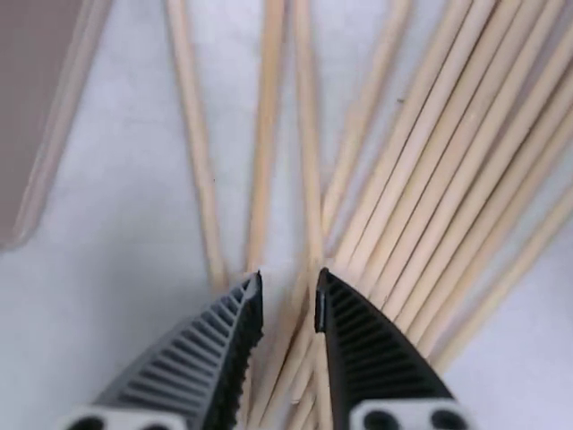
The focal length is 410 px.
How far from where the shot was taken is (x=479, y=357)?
151 mm

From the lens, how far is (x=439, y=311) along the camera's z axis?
0.147 m

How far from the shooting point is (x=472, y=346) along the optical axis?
150 millimetres

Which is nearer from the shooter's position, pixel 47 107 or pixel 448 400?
pixel 448 400

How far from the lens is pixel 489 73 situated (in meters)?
0.119

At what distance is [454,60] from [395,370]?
0.288ft

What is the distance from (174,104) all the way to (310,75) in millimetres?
45

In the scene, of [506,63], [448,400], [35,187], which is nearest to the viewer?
[448,400]

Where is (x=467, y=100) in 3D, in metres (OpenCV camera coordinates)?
(0.057, -0.032, 0.122)

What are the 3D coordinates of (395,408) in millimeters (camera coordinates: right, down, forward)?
(22, 37, 76)

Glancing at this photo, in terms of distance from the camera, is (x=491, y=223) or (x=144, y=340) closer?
(x=491, y=223)

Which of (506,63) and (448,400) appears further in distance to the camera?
(506,63)

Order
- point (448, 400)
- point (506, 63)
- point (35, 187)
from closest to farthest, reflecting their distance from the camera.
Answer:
point (448, 400) → point (506, 63) → point (35, 187)

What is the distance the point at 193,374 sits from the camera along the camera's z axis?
0.089 meters

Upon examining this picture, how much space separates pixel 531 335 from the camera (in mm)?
146

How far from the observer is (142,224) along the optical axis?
0.147 meters

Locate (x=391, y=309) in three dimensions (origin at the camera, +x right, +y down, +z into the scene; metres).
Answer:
(0.041, 0.036, 0.147)

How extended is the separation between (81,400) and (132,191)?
104 mm

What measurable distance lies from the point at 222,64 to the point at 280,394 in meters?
0.122

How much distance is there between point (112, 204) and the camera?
146 millimetres

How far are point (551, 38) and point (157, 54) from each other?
0.379ft

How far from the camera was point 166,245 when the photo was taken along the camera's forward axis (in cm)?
14.9

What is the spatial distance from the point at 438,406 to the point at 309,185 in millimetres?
76
